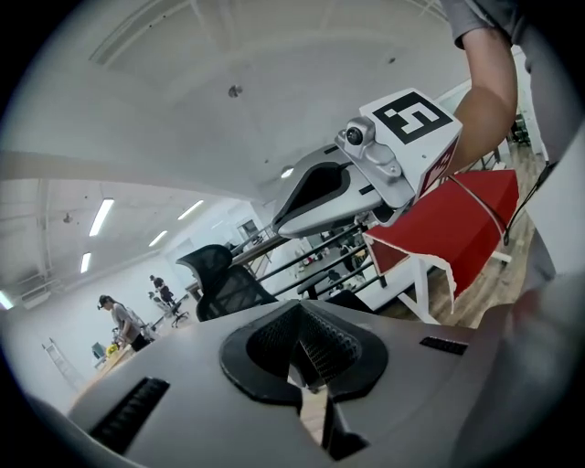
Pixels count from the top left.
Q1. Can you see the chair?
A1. yes

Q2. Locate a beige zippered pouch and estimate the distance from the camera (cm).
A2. I can't find the beige zippered pouch in this picture.

